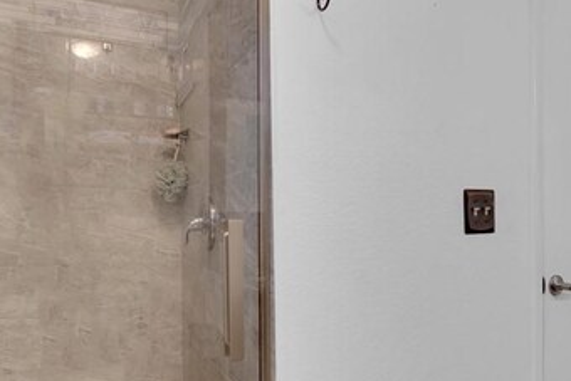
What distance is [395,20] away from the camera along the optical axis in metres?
1.22

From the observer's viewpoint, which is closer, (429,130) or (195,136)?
(429,130)

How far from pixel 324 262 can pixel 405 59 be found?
0.63 meters

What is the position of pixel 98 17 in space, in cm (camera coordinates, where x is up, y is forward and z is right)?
(67, 173, -73)

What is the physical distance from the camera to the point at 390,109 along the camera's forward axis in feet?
3.93

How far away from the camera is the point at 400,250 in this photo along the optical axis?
3.87 ft

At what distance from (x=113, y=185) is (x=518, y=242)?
1.53 metres

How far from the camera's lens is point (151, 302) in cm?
175

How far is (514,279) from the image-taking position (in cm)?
135

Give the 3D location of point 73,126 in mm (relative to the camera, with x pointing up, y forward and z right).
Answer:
(242, 1704, -833)

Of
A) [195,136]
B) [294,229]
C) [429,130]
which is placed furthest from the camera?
[195,136]

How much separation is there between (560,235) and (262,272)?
43.4 inches

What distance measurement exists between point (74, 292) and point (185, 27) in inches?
44.2

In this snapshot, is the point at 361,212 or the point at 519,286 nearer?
the point at 361,212

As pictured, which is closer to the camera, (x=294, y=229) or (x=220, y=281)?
(x=294, y=229)

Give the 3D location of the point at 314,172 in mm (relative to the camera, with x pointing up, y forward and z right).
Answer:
(42, 1080, 77)

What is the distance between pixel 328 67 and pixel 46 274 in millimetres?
1336

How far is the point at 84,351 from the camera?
5.48 feet

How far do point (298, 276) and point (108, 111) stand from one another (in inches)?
44.8

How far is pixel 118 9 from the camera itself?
1.75m

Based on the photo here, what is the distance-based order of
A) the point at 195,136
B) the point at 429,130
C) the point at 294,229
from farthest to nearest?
the point at 195,136 > the point at 429,130 > the point at 294,229

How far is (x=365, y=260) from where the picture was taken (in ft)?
3.70

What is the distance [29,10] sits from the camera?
168 centimetres
